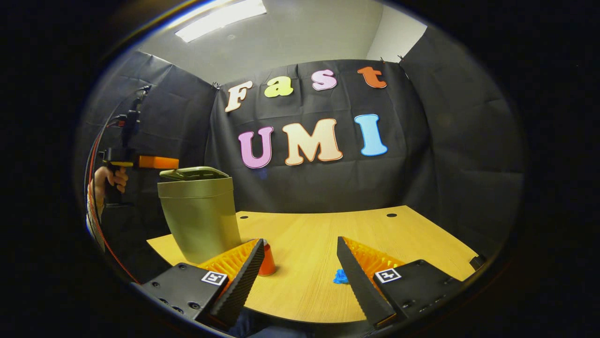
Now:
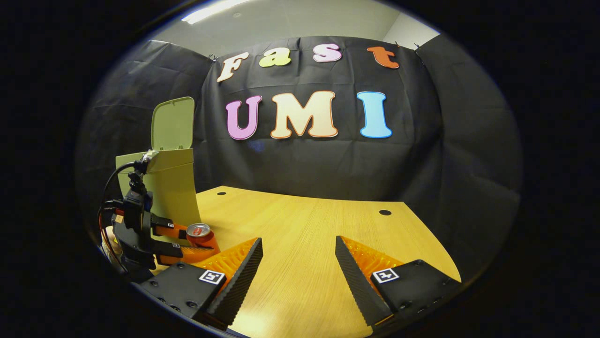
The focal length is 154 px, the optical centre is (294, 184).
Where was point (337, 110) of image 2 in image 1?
[340, 135]
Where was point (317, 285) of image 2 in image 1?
hidden
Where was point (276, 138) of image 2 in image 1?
[290, 165]
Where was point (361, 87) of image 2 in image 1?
[357, 111]
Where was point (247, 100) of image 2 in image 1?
[259, 131]
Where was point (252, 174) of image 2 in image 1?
[271, 198]
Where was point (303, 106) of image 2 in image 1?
[310, 134]
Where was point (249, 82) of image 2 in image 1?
[258, 113]
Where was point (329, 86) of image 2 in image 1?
[330, 114]
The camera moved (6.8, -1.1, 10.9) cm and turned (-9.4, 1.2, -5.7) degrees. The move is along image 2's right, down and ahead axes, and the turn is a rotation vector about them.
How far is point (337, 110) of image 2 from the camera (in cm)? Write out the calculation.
In image 1: (340, 135)
Lens distortion: too large to triangulate
Depth ≈ 63.8 cm
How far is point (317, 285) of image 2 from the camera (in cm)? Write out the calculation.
In image 1: hidden, so can't triangulate
Depth ≈ 21.1 cm
